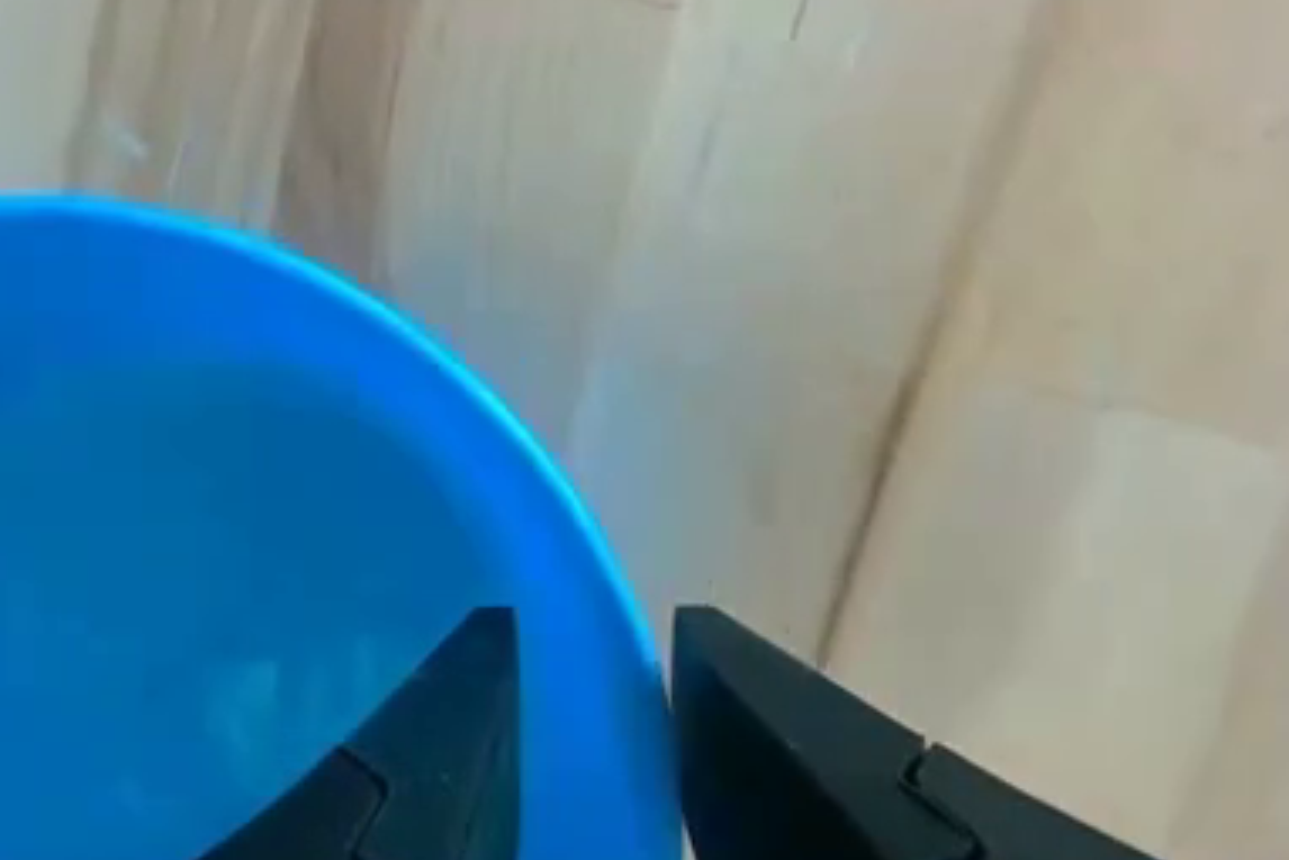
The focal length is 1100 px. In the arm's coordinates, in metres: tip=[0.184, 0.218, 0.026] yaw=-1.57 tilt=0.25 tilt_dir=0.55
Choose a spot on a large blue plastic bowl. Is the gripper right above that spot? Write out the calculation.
Large blue plastic bowl: pixel (28, 463)
Spot straight below the gripper: (622, 667)
Gap right in the picture ~ -0.076 m
Gap up in the picture ~ 0.015 m
Picture right, in the arm's axes = (cos(yaw), sin(yaw)) = (cos(-1.57), sin(-1.57)) = (0.001, -1.000)
Picture up, in the arm's axes = (-sin(yaw), cos(yaw)) = (1.000, 0.001)
Move = gap right * picture right + gap up * picture up = -0.076 * (0.001, -1.000) + 0.015 * (1.000, 0.001) = (0.015, 0.076) m
New position = tip + move = (0.184, 0.218) + (0.015, 0.076) = (0.199, 0.294) m
Length of the move = sqrt(0.015**2 + 0.076**2) = 0.077 m
Lined up (within 0.02 m)? 0.077 >= 0.02, so no
